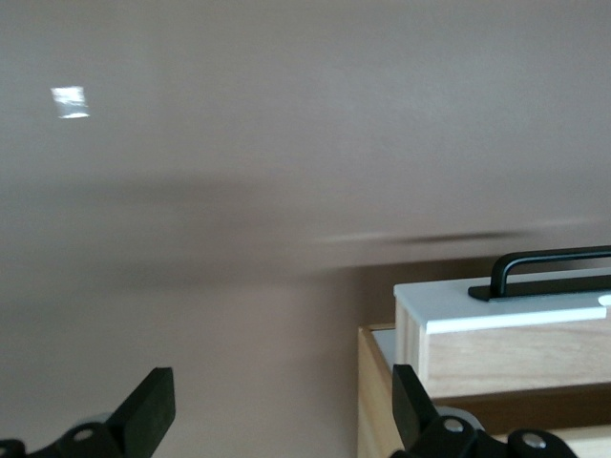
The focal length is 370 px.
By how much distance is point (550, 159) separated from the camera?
0.45 m

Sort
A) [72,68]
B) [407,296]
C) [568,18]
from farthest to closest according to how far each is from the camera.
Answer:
[568,18]
[72,68]
[407,296]

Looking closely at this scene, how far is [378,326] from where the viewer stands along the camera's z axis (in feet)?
1.57

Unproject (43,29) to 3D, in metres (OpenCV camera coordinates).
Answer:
(-0.263, -0.203, 0.365)

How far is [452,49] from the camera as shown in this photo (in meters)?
0.41

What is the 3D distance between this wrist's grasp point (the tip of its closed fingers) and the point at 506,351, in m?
0.28

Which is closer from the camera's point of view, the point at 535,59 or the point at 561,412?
the point at 561,412

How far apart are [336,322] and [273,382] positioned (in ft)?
0.39

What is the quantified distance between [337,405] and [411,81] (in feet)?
1.41

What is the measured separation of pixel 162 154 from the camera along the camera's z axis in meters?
0.41

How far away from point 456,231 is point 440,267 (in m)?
0.05

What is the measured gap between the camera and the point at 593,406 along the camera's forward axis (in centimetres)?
34.8

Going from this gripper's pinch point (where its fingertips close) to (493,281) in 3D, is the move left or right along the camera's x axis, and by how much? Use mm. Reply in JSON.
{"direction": "right", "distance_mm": 166}

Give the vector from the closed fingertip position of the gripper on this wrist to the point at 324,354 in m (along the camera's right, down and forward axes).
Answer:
(0.031, 0.099, 0.325)

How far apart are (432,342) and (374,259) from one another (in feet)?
0.47

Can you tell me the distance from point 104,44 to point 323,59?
0.23m

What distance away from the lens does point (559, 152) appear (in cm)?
44.7

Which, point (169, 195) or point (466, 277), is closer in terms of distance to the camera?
point (169, 195)

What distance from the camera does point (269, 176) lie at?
423 mm

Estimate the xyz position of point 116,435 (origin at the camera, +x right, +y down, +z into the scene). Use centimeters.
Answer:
(-5.8, 6.1, 11.0)

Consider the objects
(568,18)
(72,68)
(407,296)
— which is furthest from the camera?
(568,18)

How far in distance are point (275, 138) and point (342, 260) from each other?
0.546 feet

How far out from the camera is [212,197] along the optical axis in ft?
1.39

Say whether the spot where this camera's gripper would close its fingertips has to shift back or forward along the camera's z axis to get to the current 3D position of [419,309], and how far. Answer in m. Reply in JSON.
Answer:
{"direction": "forward", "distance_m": 0.145}

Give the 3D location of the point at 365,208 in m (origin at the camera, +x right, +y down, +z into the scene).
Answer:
(0.068, -0.029, 0.443)

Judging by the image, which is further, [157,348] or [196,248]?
[157,348]

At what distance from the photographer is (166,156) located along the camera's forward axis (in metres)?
0.41
